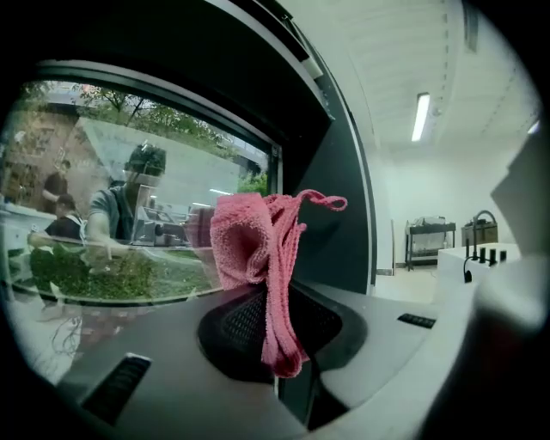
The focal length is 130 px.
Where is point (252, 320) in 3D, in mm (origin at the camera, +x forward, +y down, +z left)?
(73, 70, 16)

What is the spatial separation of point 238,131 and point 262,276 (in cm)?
15.5

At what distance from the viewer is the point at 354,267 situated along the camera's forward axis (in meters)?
0.099

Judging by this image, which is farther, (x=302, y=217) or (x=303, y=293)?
(x=302, y=217)

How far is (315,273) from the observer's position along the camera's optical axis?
0.404 feet

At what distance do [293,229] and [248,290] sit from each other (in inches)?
2.20

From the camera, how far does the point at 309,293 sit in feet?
0.242

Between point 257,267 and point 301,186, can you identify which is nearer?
point 257,267

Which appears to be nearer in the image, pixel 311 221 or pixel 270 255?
pixel 270 255

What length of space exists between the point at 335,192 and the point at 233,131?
0.132 meters

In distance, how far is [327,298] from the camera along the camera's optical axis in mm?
64

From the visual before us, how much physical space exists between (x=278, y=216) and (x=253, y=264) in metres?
0.042

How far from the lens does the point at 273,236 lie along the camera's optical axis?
0.310 feet

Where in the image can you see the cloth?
(256, 245)

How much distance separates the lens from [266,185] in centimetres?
16.2

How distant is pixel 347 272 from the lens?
0.103 m

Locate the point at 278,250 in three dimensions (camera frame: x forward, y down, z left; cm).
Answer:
(9.4, 2.4, -0.2)

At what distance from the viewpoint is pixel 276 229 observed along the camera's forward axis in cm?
9.9
